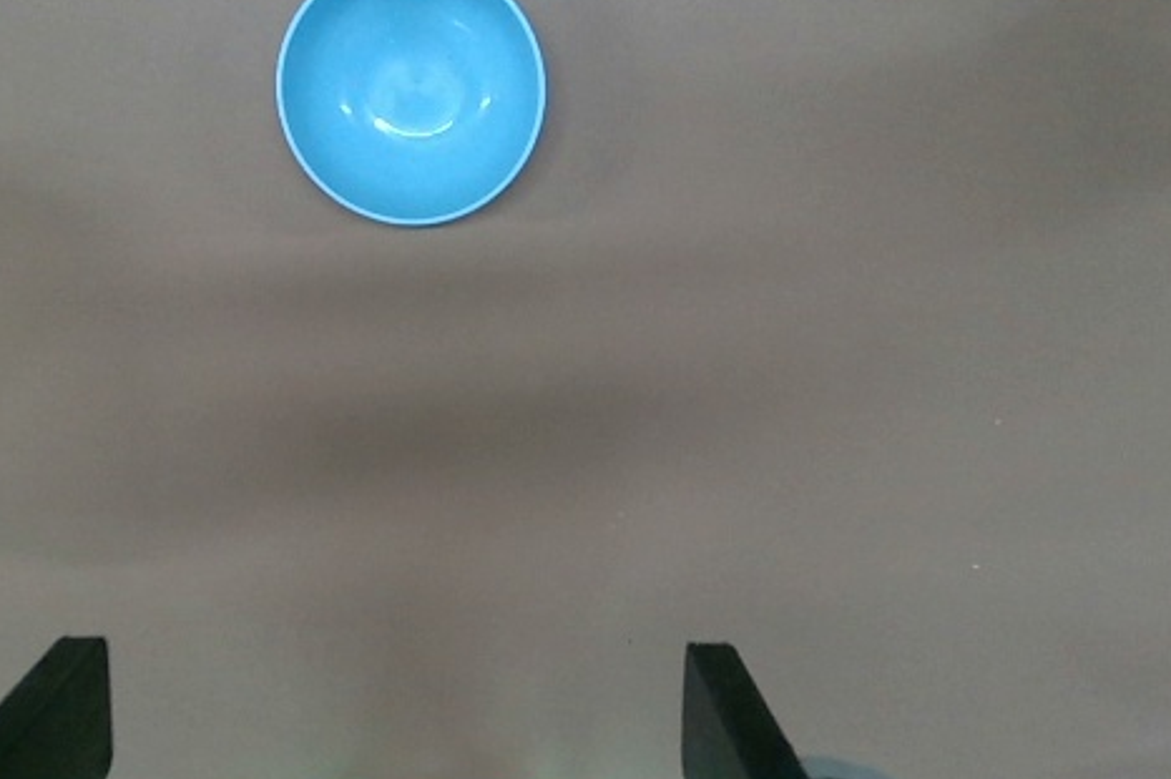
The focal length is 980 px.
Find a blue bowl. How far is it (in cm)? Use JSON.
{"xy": [410, 86], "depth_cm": 52.7}
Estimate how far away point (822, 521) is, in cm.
60.9
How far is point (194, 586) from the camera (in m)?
0.622
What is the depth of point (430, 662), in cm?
63.6
